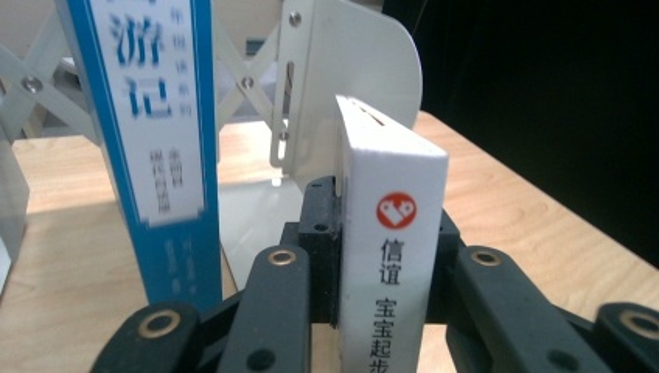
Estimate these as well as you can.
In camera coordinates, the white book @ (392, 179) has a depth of 6.6 centimetres.
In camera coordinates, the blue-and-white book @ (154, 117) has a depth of 8.7 centimetres.
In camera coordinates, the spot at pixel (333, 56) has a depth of 24.0 centimetres.
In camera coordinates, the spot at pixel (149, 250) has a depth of 11.2 centimetres.
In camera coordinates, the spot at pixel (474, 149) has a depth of 46.6 centimetres.
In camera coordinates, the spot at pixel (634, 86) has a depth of 83.8 centimetres.
